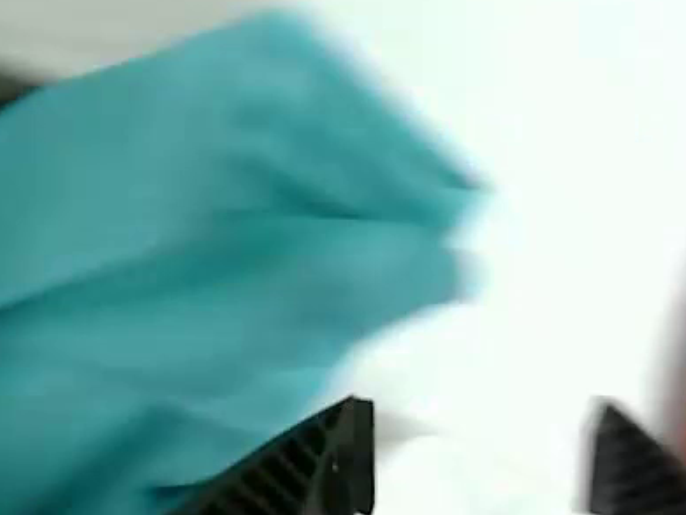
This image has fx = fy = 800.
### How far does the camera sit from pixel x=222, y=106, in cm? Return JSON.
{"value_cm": 15}

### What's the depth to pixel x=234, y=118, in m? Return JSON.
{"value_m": 0.15}

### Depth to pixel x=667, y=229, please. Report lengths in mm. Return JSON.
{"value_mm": 168}

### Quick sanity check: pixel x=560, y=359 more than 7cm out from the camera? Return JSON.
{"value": true}

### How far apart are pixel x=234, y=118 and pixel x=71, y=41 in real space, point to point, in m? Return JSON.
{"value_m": 0.03}

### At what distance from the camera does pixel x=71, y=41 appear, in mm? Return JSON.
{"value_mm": 153}

